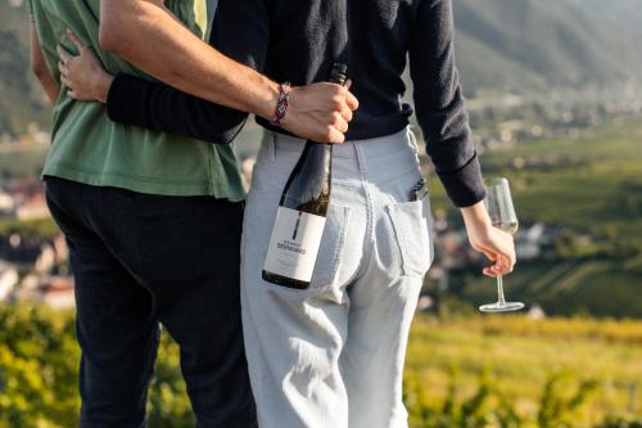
At its longest, the wine glass located at column 505, row 224 measures roughly 21 cm.
The 3D distance between the wine bottle located at column 303, row 212 and the beaded bracelet located at column 281, row 104 comes to 14 cm.
The overall length of the wine bottle located at column 303, row 212 works out to 30 cm.
